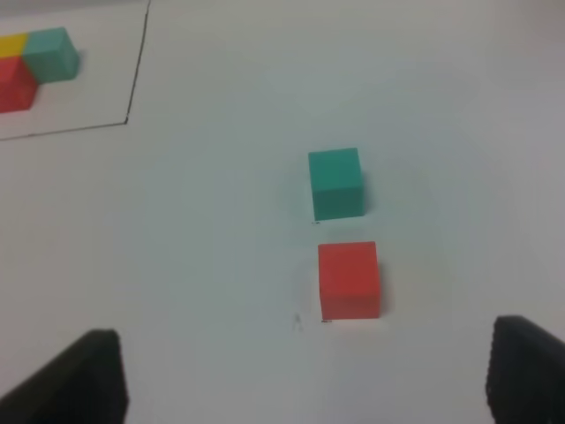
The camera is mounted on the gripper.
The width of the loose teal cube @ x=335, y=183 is 0.039 metres.
